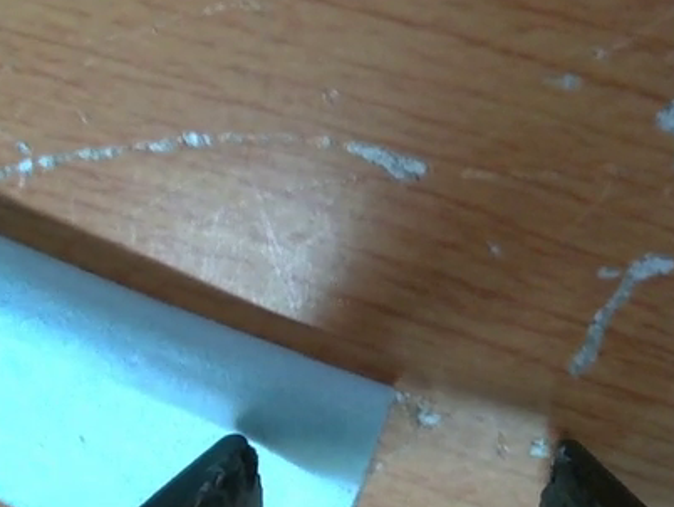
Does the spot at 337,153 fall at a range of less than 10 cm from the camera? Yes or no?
yes
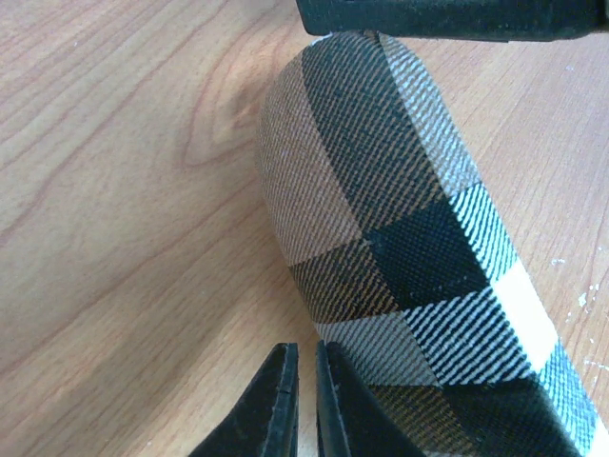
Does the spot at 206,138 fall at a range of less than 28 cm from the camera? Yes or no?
yes
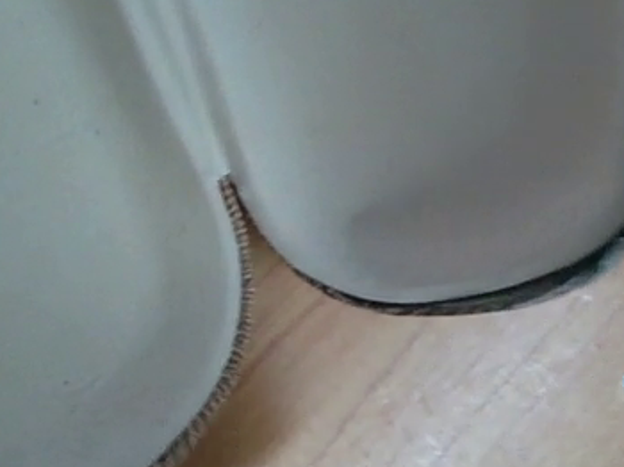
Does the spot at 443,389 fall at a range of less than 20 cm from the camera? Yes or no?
yes
